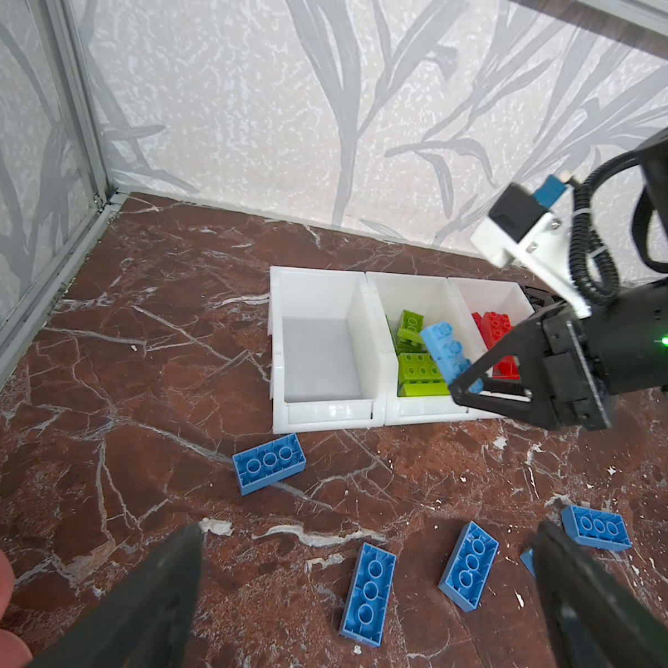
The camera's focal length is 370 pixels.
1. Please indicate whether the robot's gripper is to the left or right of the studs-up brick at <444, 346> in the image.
Left.
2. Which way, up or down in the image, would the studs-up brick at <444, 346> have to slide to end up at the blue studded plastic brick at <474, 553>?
Down.
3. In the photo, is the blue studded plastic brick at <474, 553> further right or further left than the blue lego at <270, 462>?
Right.
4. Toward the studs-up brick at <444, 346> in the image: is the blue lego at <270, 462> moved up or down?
Up.
